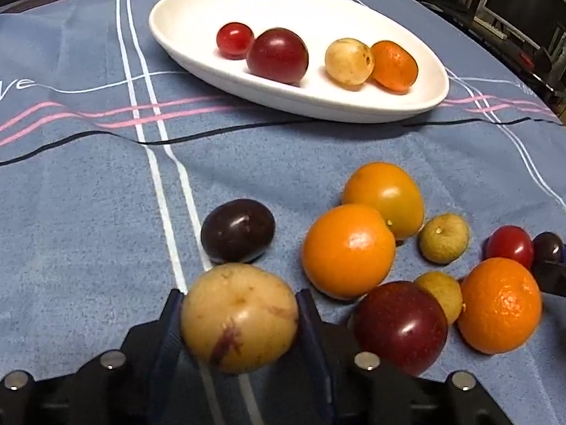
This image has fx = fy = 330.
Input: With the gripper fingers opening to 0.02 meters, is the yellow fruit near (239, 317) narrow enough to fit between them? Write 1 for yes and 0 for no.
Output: 0
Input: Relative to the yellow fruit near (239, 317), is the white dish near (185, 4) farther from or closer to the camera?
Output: farther
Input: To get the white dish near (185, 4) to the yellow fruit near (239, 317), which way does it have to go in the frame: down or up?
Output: down
